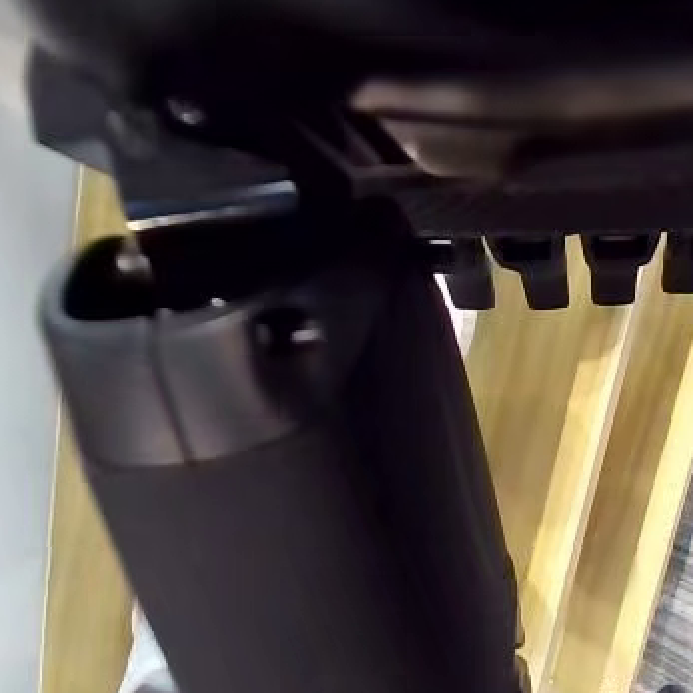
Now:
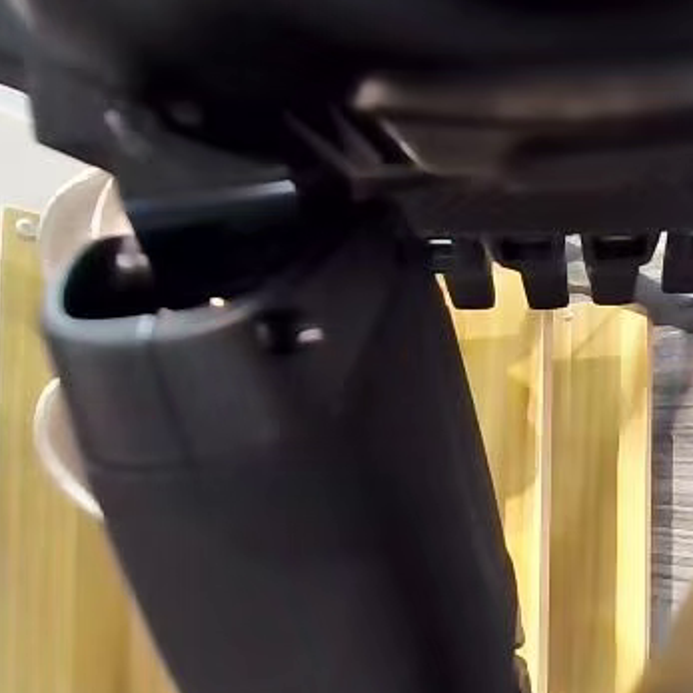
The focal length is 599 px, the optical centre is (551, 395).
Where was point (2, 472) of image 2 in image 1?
[88, 214]
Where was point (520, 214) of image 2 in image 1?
on the gripper
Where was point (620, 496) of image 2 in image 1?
[684, 386]
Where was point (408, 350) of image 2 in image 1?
on the gripper
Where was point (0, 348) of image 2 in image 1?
hidden
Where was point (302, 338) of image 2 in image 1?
on the gripper
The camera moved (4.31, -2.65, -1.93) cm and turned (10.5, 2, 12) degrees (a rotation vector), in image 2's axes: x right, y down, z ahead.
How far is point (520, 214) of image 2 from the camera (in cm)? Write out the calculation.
In image 1: it moves with the camera, so can't triangulate
Estimated depth: about 6.5 cm
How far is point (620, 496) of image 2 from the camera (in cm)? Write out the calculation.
In image 1: (684, 386)
Lens distortion: small
With the camera's turn undone = (684, 386) rotated by (-10.5, -2, -12) degrees = (670, 470)
Shift in x = 670 - 620 = 50 px
Pixels from centre = 670 - 551 = 119 px
Depth = (focal length * move right - pixels from centre * move ahead) / shift = (599 * 4.31 - 119 * (-1.93)) / 50 = (2581.69 - (-229.67)) / 50 = 2811.36 / 50 = 56.2 cm
